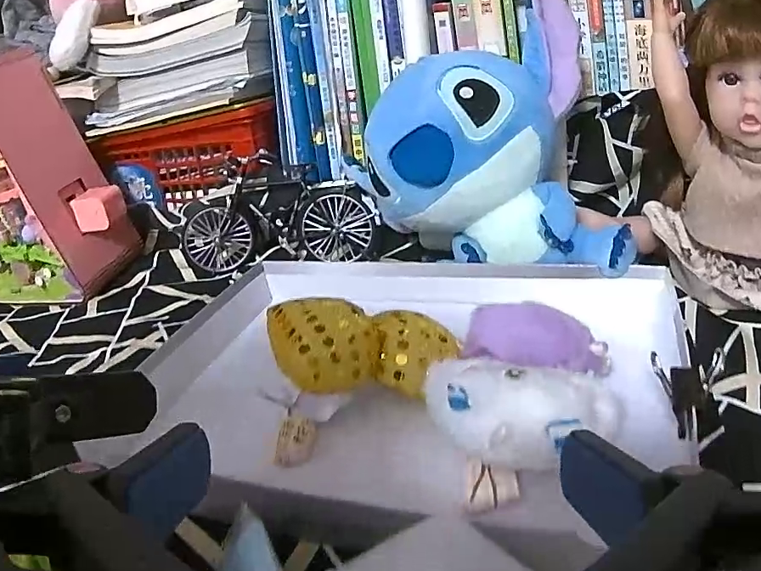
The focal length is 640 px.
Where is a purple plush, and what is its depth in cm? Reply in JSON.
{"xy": [532, 335], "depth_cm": 28.5}
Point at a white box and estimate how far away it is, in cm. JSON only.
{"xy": [381, 469], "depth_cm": 29.8}
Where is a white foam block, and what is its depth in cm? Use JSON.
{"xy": [438, 557], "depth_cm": 19.1}
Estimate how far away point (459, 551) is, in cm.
19.3
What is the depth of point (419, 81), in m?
0.414
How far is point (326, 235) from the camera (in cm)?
54.2
